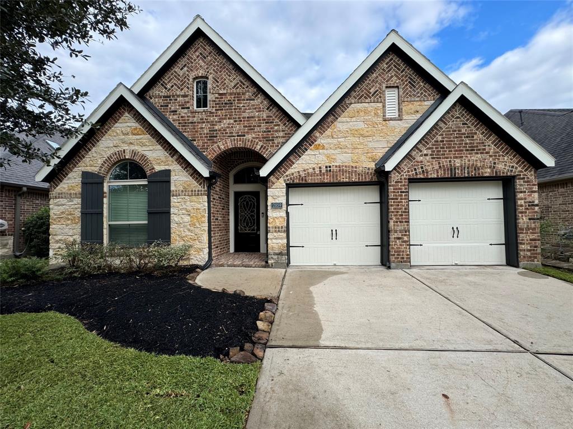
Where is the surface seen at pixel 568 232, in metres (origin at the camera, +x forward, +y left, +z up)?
(7.99, -8.65, -0.54)

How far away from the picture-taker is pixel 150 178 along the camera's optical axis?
7.38 meters

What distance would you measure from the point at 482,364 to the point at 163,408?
10.2 ft

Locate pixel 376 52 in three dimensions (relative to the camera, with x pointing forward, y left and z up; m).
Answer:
(7.54, -2.62, 4.71)

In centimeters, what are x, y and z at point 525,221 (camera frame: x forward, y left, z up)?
(679, -624, -18)

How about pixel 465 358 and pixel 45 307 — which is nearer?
pixel 465 358

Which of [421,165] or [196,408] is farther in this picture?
[421,165]

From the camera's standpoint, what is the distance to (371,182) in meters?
7.38

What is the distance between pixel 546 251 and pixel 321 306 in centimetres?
836

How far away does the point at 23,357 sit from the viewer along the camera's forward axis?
2.91m

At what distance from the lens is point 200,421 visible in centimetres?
200

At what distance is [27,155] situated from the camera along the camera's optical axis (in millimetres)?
3939

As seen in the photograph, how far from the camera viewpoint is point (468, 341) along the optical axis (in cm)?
317

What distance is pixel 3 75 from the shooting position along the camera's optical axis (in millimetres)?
3240

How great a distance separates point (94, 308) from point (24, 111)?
3104mm

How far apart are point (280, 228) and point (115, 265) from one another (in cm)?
436

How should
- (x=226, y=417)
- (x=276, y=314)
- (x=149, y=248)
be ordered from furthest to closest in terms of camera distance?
(x=149, y=248) → (x=276, y=314) → (x=226, y=417)

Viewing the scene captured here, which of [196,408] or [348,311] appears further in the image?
[348,311]

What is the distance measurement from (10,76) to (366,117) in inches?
287

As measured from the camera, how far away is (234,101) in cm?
834

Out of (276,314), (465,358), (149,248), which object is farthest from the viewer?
(149,248)

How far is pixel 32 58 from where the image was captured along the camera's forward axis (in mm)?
3717

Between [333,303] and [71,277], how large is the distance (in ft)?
19.8
